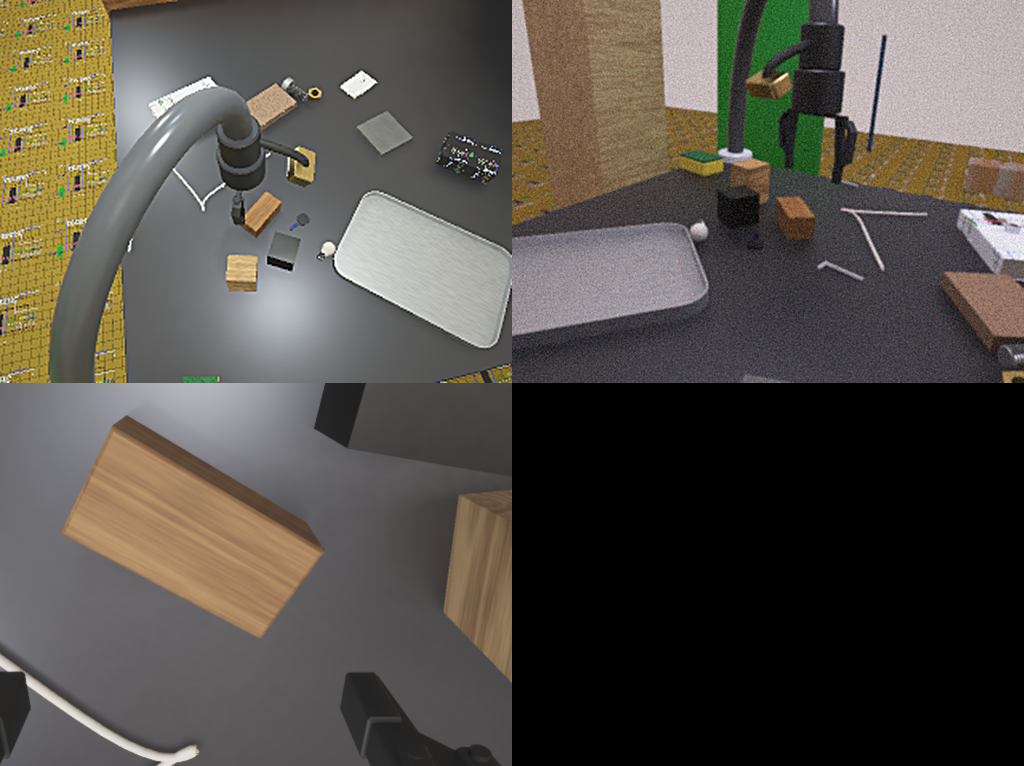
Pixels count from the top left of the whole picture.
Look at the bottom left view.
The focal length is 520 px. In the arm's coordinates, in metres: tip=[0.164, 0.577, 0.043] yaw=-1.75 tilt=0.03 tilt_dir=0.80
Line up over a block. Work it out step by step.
Block: at (191, 529)
Where the gripper would land: (191, 581)
Gap right in the image ≈ 0.001 m
Gap up in the image ≈ 0.036 m
Image right, in the arm's axes = (cos(yaw), sin(yaw)) = (cos(-1.75), sin(-1.75)) = (-0.178, -0.984)
Image up, in the arm's axes = (-sin(yaw), cos(yaw)) = (0.984, -0.178)
Move = gap right · image right + gap up · image up = 0.001 · (-0.178, -0.984) + 0.036 · (0.984, -0.178) = (0.035, -0.007) m
Target = tip + move = (0.164, 0.577) + (0.035, -0.007) = (0.199, 0.570) m
Distance to move = √(0.035² + (-0.007)²) = 0.036 m
Lined up before the move (within 0.02 m)? 0.036 ≥ 0.02, so no
